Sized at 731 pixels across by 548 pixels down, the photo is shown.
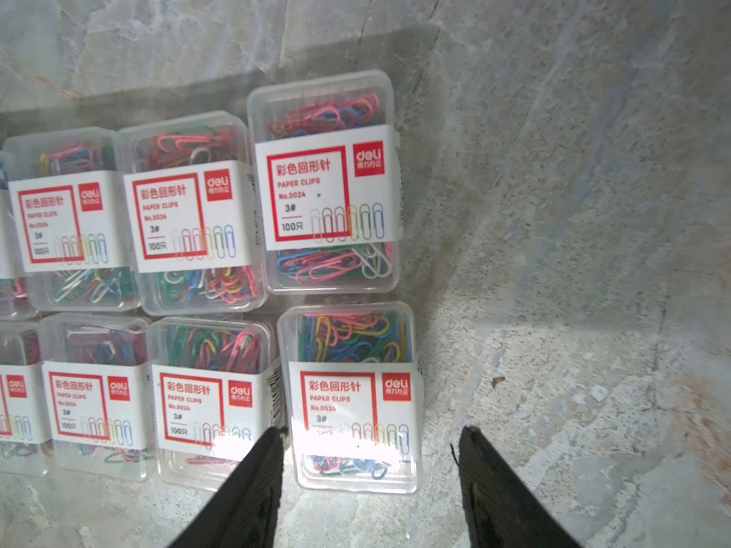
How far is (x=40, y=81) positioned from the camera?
14.7cm

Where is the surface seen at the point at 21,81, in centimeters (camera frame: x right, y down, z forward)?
(-16.7, -8.7, 14.9)

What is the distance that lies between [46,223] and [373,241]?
0.449 feet

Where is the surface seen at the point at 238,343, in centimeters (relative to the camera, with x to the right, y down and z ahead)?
(-5.1, 2.6, 12.4)

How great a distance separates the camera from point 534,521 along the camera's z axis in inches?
2.47

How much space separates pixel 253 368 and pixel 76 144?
10.7cm

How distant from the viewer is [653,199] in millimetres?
112

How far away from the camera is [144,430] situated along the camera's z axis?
0.132 m

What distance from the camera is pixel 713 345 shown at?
0.116 m

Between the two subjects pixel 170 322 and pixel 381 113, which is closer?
pixel 381 113

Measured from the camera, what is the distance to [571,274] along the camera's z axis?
0.120 m

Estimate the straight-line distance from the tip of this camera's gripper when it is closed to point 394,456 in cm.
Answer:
2.5

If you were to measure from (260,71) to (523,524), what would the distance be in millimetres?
162

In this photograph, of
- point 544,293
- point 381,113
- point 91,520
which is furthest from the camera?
point 91,520

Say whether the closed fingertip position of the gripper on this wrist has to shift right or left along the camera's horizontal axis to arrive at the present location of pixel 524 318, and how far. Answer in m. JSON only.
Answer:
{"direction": "right", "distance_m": 0.064}

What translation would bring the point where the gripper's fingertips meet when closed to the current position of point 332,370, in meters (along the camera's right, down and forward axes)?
(-0.013, -0.017, 0.018)

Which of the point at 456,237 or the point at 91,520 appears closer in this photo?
the point at 456,237

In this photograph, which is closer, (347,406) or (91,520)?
(347,406)

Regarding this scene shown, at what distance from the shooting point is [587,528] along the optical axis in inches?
5.24

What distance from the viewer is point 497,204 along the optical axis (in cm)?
12.1

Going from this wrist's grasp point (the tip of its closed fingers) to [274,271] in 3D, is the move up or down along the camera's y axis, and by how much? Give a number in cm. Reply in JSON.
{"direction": "up", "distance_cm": 5.1}

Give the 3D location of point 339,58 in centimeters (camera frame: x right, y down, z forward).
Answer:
(-1.0, -8.1, 12.3)

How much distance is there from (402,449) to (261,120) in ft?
0.402

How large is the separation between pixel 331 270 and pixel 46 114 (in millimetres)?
164

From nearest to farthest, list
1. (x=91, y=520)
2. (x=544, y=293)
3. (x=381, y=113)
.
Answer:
(x=381, y=113) < (x=544, y=293) < (x=91, y=520)

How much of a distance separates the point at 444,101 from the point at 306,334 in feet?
0.325

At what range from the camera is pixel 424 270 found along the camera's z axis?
12.9 cm
